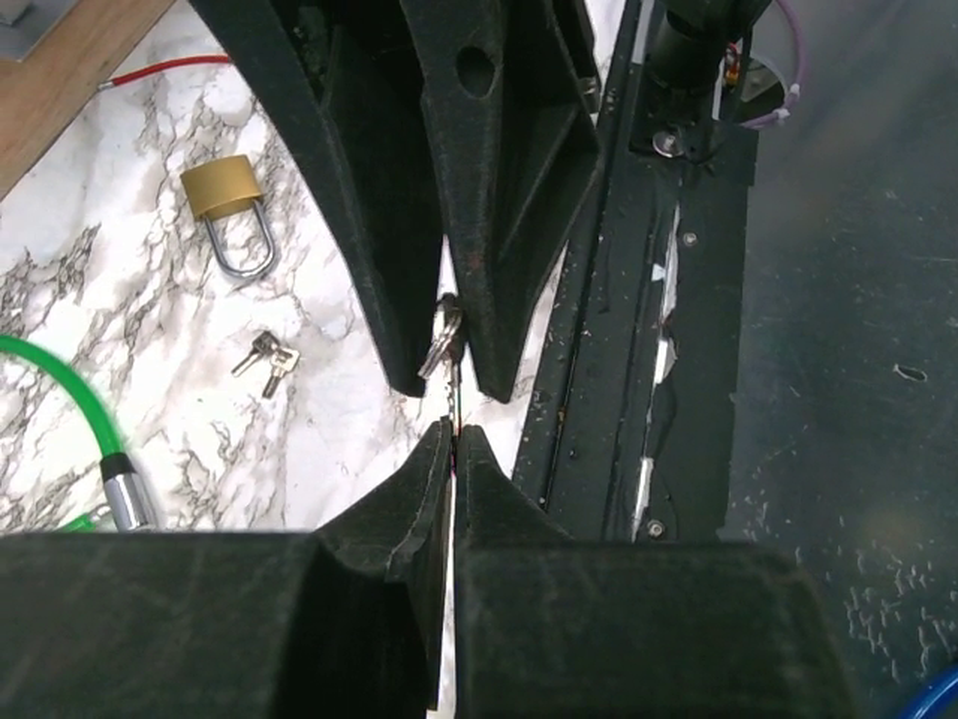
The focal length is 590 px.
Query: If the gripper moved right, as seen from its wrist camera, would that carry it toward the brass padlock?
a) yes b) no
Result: b
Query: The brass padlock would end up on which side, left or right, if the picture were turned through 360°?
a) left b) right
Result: a
